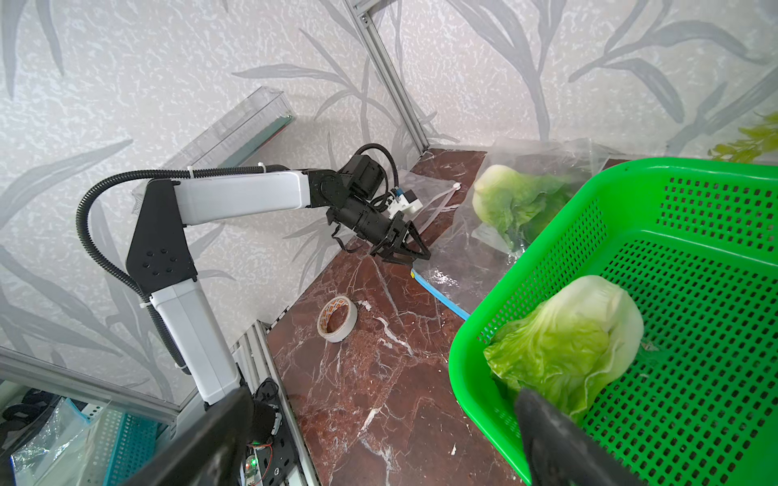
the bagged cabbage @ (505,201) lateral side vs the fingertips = right
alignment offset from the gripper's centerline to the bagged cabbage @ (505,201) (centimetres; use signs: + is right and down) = [19.9, 5.0]
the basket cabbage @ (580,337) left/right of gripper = right
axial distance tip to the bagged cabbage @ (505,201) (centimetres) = 36.3
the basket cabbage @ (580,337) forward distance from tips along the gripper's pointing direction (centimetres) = 13.9
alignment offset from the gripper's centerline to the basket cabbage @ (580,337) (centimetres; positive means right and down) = [19.3, 10.5]
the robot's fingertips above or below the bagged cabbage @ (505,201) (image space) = below
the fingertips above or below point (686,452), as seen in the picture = above
